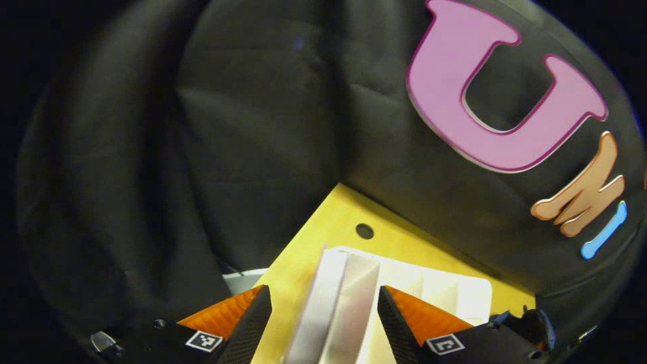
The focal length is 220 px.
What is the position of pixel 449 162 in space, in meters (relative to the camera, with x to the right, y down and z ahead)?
(0.243, -0.048, 0.364)

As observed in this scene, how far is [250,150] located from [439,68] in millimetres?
425

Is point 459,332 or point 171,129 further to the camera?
point 171,129

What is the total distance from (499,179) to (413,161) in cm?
18.8

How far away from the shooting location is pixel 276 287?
346mm

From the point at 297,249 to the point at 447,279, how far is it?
1.018 feet

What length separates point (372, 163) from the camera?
0.489 m

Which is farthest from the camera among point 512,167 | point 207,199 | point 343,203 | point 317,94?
point 343,203

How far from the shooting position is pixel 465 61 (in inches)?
8.93

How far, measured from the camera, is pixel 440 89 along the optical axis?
11.26 inches

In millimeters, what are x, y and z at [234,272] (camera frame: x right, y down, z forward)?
(-405, 449, 820)

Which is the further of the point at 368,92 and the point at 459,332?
the point at 368,92

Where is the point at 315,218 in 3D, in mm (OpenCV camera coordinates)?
(-20, 104, 535)

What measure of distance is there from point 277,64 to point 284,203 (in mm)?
444

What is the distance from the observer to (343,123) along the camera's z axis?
1.441ft

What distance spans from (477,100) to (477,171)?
0.158 metres

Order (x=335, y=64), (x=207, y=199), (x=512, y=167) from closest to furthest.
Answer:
1. (x=512, y=167)
2. (x=335, y=64)
3. (x=207, y=199)

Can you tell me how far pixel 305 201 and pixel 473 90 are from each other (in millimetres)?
558

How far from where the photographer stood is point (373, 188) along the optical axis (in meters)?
0.556

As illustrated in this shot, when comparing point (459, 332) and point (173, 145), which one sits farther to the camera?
point (173, 145)

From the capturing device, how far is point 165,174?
0.384 meters

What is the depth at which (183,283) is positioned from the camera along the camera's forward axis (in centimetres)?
49.3

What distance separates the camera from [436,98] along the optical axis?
301 millimetres
